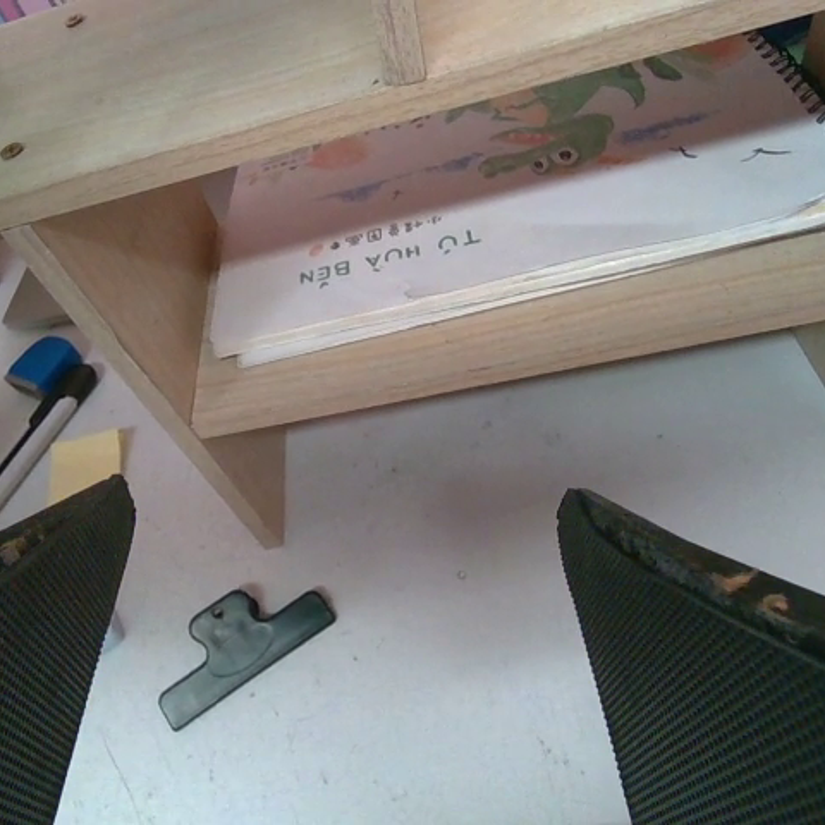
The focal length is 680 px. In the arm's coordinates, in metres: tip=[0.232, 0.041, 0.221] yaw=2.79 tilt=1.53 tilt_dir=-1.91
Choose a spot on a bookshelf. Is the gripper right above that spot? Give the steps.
Bookshelf: pixel (126, 98)
Spot straight below the gripper: (469, 731)
Gap right in the image ≈ -0.068 m
Gap up in the image ≈ 0.142 m
Image right, in the arm's axes = (cos(yaw), sin(yaw)) = (cos(2.79), sin(2.79)) = (-0.939, 0.344)
Image up, in the arm's axes = (-sin(yaw), cos(yaw)) = (-0.344, -0.939)
Move = gap right × image right + gap up × image up = -0.068 × (-0.939, 0.344) + 0.142 × (-0.344, -0.939) = (0.015, -0.157) m
New position = tip + move = (0.232, 0.041) + (0.015, -0.157) = (0.247, -0.116) m
Distance to move = √(0.015² + (-0.157)²) = 0.158 m
Lined up (within 0.02 m)? 0.158 ≥ 0.02, so no
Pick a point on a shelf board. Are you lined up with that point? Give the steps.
Shelf board: pixel (160, 93)
Spot straight below the gripper: (469, 731)
Gap right in the image ≈ -0.054 m
Gap up in the image ≈ 0.140 m
Image right, in the arm's axes = (cos(yaw), sin(yaw)) = (cos(2.79), sin(2.79)) = (-0.939, 0.344)
Image up, in the arm's axes = (-sin(yaw), cos(yaw)) = (-0.344, -0.939)
Move = gap right × image right + gap up × image up = -0.054 × (-0.939, 0.344) + 0.140 × (-0.344, -0.939) = (0.003, -0.150) m
New position = tip + move = (0.232, 0.041) + (0.003, -0.150) = (0.235, -0.109) m
Distance to move = √(0.003² + (-0.150)²) = 0.150 m
Lined up (within 0.02 m)? 0.150 ≥ 0.02, so no
